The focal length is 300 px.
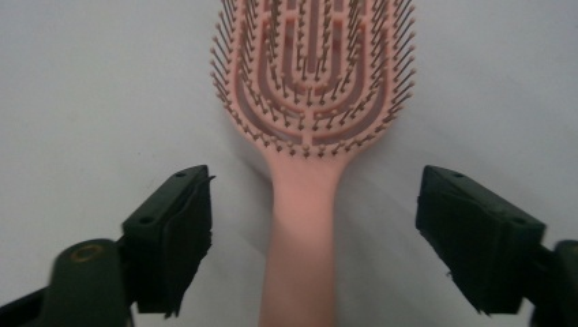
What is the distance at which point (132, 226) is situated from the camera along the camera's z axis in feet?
0.200

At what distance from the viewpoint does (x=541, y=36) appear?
12.6cm

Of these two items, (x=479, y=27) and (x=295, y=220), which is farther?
(x=479, y=27)

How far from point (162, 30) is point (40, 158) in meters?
0.078

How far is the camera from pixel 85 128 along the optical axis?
0.129m

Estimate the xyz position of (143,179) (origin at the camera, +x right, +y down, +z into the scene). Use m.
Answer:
(-0.061, 0.007, 0.125)

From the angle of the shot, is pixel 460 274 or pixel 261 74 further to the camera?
pixel 261 74

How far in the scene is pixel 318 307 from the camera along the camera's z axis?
9.2cm

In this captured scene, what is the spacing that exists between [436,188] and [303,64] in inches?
2.36

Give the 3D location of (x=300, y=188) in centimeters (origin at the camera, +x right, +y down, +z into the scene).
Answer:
(0.4, 0.9, 10.0)

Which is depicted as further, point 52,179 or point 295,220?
point 52,179

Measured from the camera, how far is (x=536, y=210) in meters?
0.116

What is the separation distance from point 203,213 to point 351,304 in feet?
0.230

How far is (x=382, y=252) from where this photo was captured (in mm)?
117

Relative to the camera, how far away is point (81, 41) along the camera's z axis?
13.5cm

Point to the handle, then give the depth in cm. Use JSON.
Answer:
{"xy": [304, 239], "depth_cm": 9.6}

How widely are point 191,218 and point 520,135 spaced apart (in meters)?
0.131

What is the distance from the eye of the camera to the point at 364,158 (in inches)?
4.79
